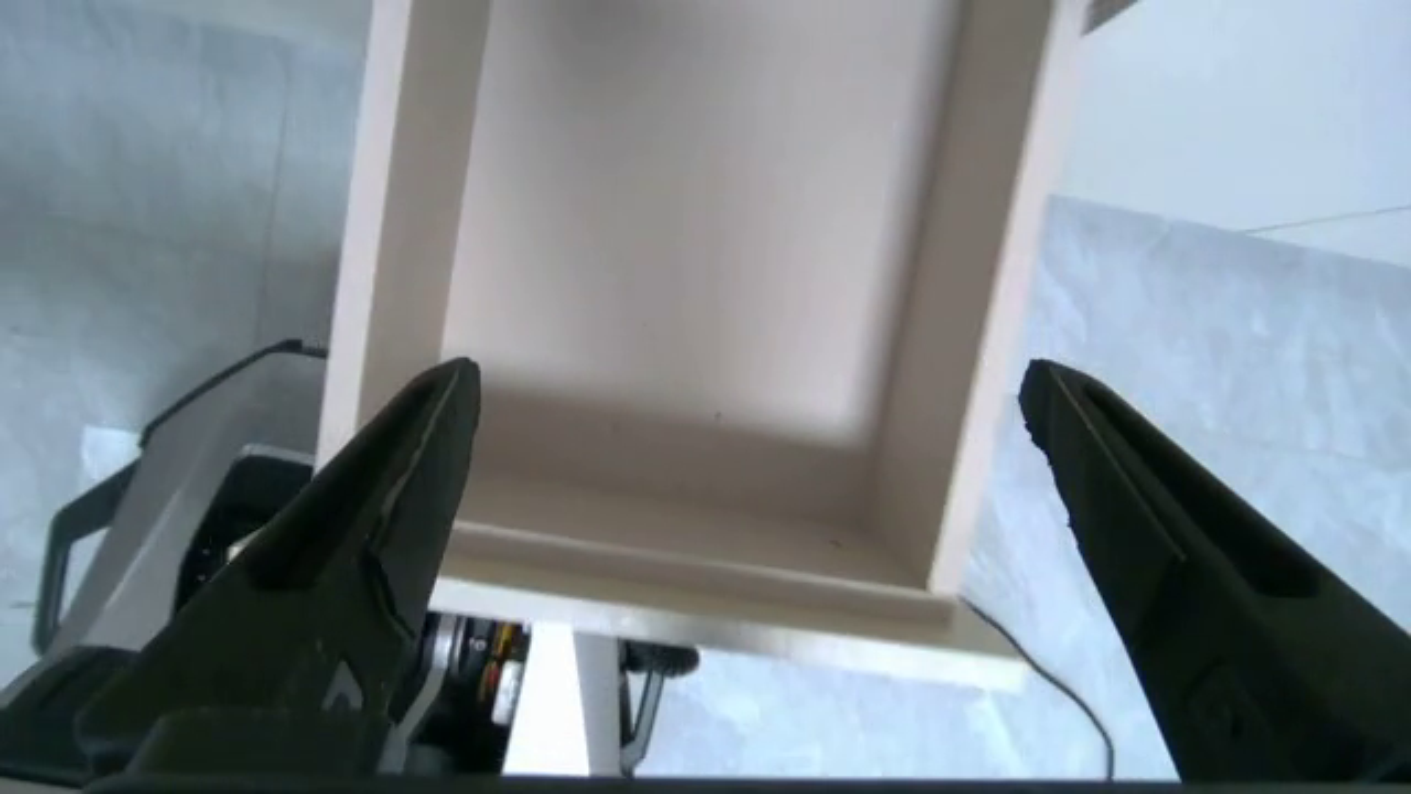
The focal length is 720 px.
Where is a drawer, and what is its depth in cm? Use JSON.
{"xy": [697, 197], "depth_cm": 51.8}
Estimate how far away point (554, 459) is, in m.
0.523
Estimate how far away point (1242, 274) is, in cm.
97.2
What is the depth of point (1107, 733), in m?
1.038
